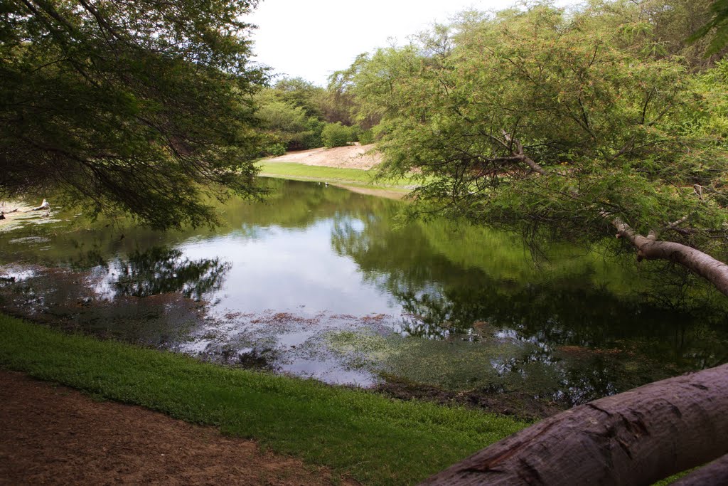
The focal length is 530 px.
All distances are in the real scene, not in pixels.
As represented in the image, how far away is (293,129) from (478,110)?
50819 millimetres

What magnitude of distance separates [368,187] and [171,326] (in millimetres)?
25811

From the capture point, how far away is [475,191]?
1230 centimetres

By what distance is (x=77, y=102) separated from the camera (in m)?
6.34

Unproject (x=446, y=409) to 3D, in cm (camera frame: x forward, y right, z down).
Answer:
(667, 103, 208)

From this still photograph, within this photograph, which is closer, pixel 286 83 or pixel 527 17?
pixel 527 17

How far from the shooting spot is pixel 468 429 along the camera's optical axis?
20.0 ft

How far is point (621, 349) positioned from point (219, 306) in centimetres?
807

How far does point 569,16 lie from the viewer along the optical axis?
59.4ft

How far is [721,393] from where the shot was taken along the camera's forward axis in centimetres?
149

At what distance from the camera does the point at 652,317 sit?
10883mm

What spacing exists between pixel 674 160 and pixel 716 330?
10.8 ft

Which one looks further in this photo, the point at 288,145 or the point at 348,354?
the point at 288,145

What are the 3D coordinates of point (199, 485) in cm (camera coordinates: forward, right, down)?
(420, -130, 191)

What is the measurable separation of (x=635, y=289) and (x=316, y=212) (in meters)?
16.8

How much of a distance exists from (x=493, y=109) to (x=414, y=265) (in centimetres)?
634

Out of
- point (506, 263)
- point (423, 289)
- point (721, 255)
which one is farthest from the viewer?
point (506, 263)

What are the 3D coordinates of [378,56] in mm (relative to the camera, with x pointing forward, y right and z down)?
(26891, 736, -9408)

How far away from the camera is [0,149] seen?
7828mm

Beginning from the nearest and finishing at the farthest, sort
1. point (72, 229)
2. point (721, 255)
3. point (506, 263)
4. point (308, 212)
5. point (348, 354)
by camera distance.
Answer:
1. point (348, 354)
2. point (721, 255)
3. point (506, 263)
4. point (72, 229)
5. point (308, 212)

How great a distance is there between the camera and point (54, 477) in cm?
415

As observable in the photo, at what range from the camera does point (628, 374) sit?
8.24 meters
